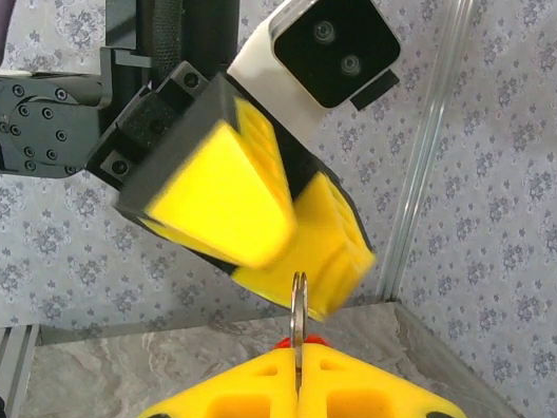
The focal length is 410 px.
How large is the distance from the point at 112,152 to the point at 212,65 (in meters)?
0.087

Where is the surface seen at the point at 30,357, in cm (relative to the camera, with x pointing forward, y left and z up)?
(64.8, 38.7, -23.1)

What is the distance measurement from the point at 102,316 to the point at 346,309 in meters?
0.486

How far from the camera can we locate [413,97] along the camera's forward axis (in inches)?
32.25

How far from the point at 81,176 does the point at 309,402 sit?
0.671 meters

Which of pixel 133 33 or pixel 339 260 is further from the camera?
pixel 133 33

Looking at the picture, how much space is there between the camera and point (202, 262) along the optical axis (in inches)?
31.10

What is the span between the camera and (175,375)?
0.652m

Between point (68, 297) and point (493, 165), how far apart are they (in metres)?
0.787

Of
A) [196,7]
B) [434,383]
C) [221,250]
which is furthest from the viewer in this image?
[434,383]

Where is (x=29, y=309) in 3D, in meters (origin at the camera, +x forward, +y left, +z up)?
(0.706, 0.423, -0.171)

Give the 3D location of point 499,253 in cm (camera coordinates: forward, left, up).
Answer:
(71.5, -39.3, -8.0)

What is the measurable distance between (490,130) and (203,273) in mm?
597

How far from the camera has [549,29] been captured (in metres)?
0.630

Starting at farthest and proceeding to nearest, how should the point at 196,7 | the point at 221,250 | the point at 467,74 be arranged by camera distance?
the point at 467,74 > the point at 196,7 > the point at 221,250

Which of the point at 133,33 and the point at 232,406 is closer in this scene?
the point at 232,406

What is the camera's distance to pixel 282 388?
7.1cm

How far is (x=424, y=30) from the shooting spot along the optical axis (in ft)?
2.540

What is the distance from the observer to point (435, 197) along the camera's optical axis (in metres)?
0.861

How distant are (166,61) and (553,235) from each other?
648 millimetres

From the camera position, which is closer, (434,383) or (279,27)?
(279,27)

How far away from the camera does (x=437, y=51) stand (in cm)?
80.1

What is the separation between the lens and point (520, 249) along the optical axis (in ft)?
2.226
